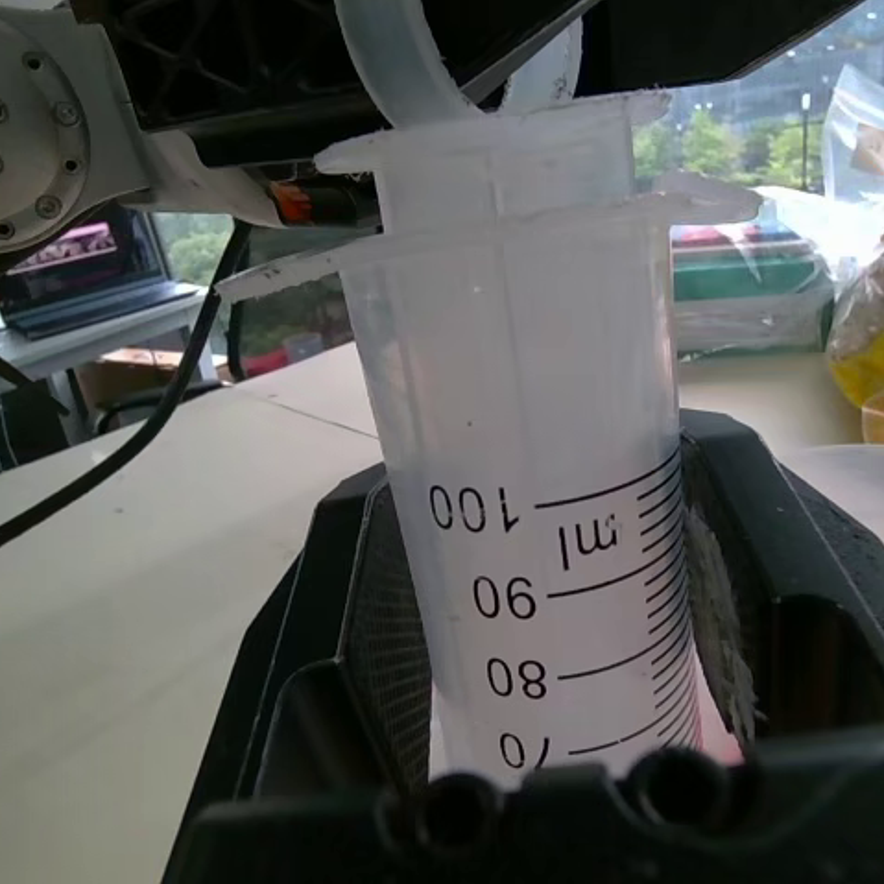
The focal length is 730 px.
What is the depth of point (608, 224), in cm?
6.9
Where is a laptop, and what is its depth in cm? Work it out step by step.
Position in the image: (102, 274)
Opposite edges: (23, 333), (157, 245)
Apparent size = √((157 - 23)² + (333 - 245)²) = 160 px
Actual size ≈ 21.9 cm
Distance from the camera = focal length × actual size / apparent size = 730 × 21.9 / 160 = 99.9 cm
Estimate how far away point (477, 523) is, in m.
0.076
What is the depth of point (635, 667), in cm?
8.3
